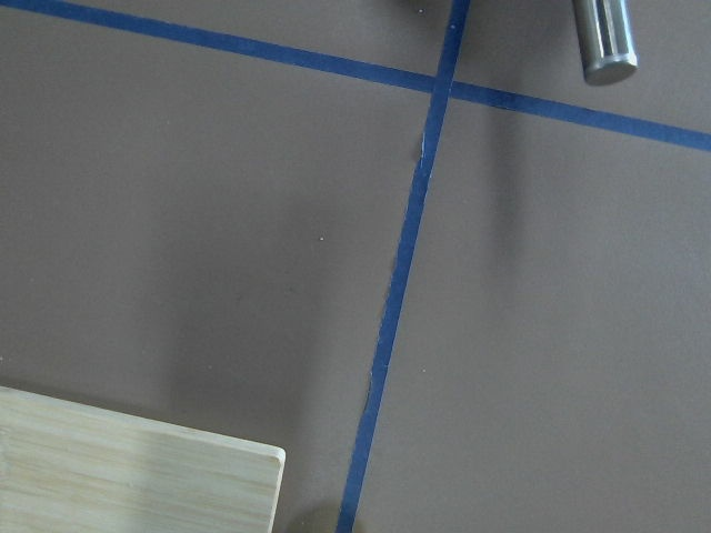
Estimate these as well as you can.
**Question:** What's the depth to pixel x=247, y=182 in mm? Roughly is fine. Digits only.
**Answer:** 314

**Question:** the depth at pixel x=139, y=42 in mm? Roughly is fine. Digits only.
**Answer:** 314

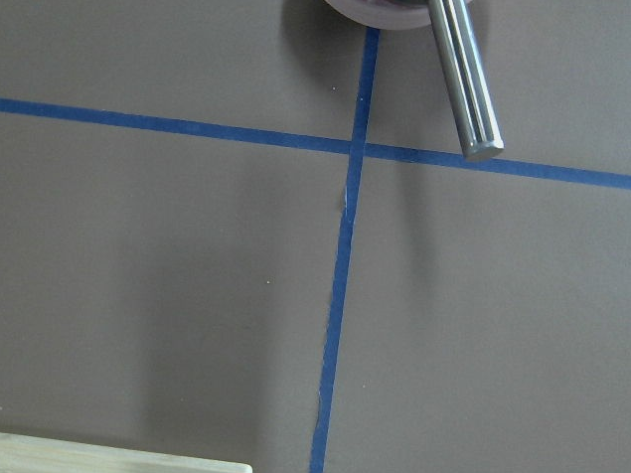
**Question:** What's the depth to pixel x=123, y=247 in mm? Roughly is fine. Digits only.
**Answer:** 334

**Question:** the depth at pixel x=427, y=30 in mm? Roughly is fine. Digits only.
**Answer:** 336

